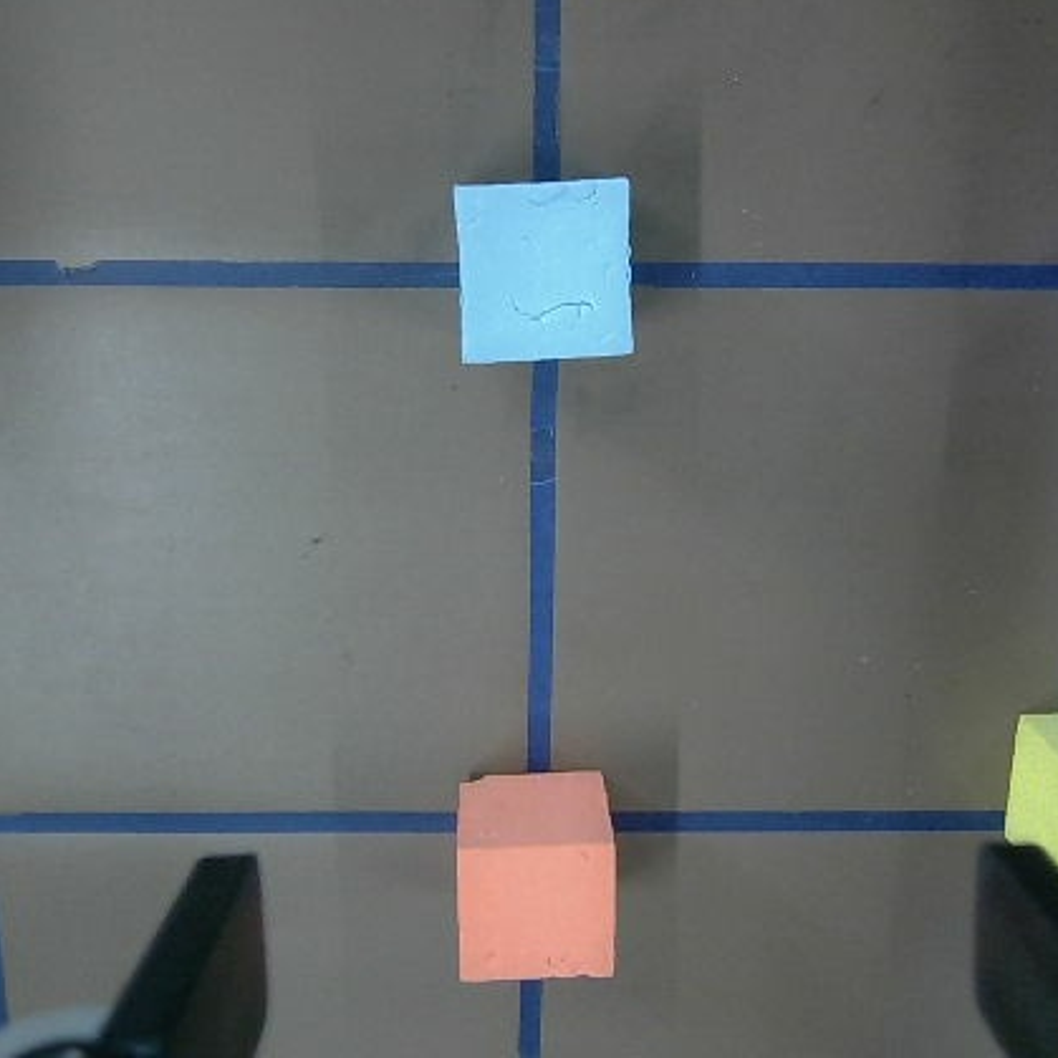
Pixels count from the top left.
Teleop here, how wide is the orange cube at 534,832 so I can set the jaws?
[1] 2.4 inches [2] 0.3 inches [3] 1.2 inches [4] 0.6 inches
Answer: 1
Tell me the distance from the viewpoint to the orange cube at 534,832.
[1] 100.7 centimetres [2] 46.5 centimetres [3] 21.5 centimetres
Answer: 2
